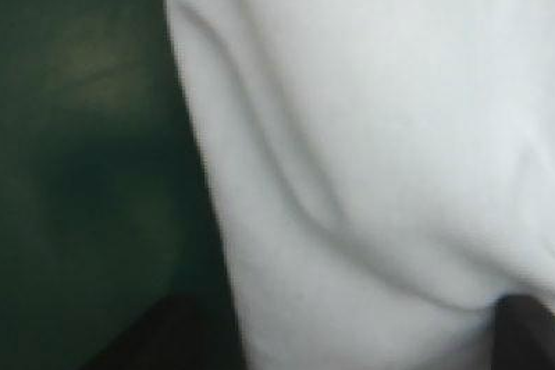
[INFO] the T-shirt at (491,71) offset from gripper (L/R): 0.021 metres right.
